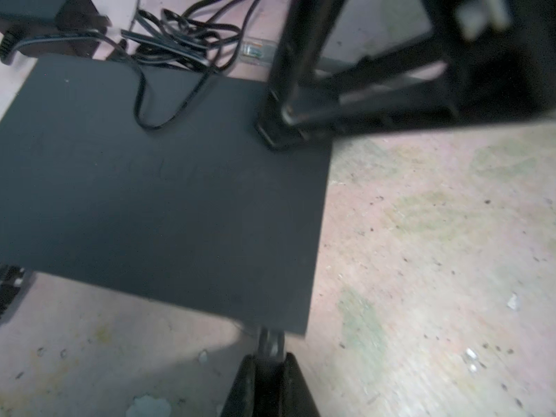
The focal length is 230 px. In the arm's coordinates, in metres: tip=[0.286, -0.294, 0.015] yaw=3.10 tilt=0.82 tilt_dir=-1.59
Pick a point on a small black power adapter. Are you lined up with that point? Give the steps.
Small black power adapter: pixel (22, 19)
Where the gripper would land if lowered vertically: (265, 362)
Gap right in the picture ≈ -0.139 m
Gap up in the picture ≈ 0.170 m
Picture right, in the arm's axes = (cos(yaw), sin(yaw)) = (cos(3.10), sin(3.10)) = (-0.999, 0.042)
Picture up, in the arm's axes = (-sin(yaw), cos(yaw)) = (-0.042, -0.999)
Move = gap right × picture right + gap up × picture up = -0.139 × (-0.999, 0.042) + 0.170 × (-0.042, -0.999) = (0.132, -0.176) m
Target = tip + move = (0.286, -0.294) + (0.132, -0.176) = (0.418, -0.470) m
Distance to move = √(0.132² + (-0.176)²) = 0.220 m
Lined up (within 0.02 m)? 0.220 ≥ 0.02, so no
